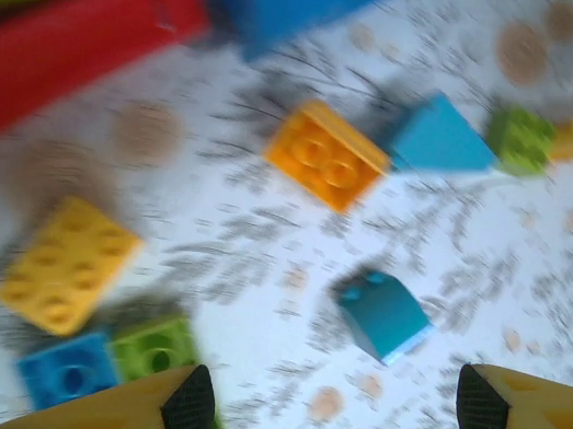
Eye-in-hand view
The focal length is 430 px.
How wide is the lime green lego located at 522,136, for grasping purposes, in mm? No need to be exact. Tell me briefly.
About 36 millimeters.
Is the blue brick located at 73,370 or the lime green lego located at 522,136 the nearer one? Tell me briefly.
Closer: the blue brick
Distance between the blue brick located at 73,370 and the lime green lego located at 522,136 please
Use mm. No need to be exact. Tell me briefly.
245 millimeters
